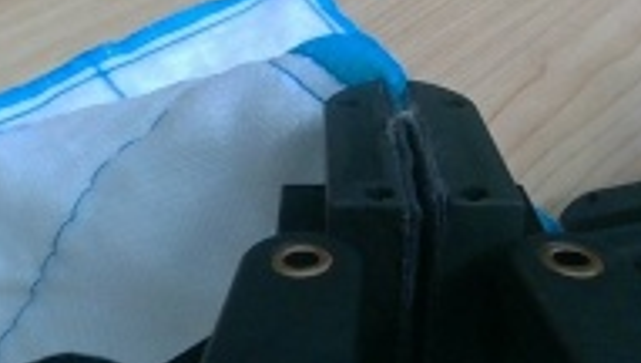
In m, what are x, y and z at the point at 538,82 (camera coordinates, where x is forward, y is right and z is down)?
(0.280, 0.085, -0.039)

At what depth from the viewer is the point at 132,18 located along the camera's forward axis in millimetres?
255

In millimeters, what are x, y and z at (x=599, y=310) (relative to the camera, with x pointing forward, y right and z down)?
(66, 25, 12)

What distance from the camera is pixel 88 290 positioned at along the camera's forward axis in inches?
6.51

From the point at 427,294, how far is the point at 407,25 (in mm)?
213

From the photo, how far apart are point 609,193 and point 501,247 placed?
0.510 ft

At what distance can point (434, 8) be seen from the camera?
11.50 inches

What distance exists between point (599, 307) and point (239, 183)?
0.289 feet

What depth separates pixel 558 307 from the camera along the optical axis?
6.7 centimetres

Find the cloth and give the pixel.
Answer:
[119, 189]

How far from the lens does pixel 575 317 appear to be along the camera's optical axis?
2.59 inches

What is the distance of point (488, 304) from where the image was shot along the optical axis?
0.082 meters

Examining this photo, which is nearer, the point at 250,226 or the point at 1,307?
the point at 250,226

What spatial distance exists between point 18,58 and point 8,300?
0.095 meters

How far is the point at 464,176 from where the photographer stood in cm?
8.5

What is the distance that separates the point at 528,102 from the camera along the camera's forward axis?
27.2 cm

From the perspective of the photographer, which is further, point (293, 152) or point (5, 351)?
point (5, 351)

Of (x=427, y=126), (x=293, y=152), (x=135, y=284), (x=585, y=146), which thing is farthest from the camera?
(x=585, y=146)
